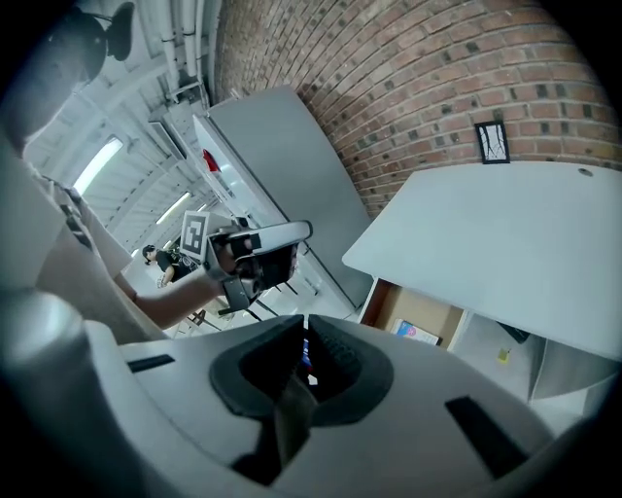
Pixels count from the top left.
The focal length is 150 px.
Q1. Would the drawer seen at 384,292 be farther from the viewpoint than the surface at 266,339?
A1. Yes.

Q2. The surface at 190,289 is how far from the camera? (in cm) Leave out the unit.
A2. 19.6

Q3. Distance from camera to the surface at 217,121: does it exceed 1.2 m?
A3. No.

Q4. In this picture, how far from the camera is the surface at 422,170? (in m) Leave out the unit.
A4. 0.556

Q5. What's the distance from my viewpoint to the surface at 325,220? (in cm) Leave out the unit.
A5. 80.6

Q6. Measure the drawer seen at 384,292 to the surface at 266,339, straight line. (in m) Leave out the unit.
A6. 0.548

